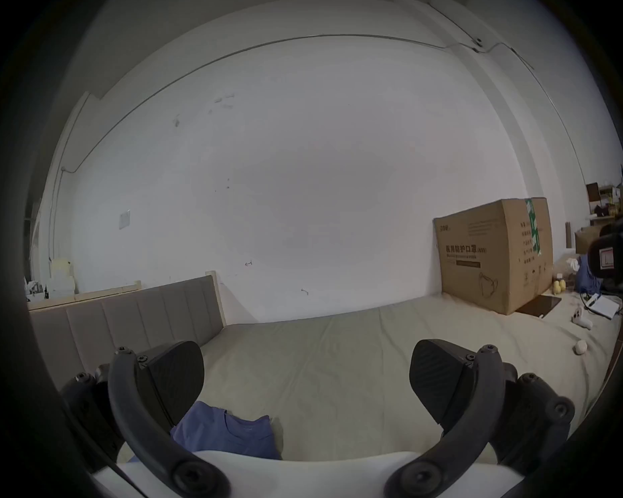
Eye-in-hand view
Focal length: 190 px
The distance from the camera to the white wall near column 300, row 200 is 116 centimetres.
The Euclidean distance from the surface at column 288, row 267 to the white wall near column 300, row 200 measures 42 centimetres.
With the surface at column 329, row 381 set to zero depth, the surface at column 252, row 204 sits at 70 centimetres.
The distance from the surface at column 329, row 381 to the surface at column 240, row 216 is 107 centimetres.
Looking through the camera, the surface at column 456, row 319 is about 64 centimetres away.
